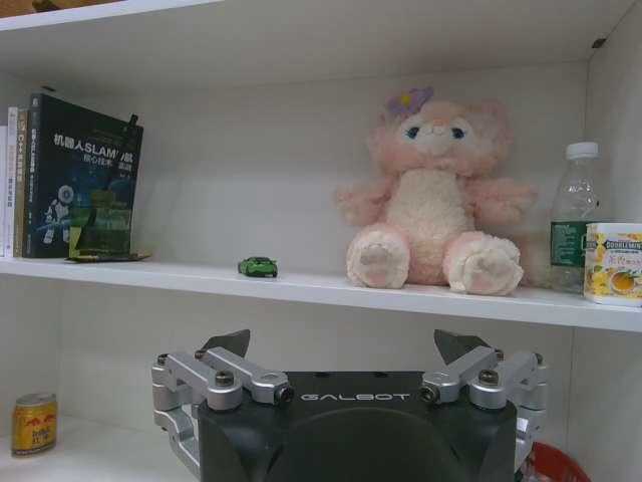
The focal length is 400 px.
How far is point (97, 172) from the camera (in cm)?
69.2
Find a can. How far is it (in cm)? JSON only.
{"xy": [32, 449], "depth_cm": 66.3}
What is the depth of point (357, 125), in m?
0.645
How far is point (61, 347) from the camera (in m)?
0.822
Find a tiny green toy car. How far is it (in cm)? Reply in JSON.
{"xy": [259, 267], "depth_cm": 48.3}
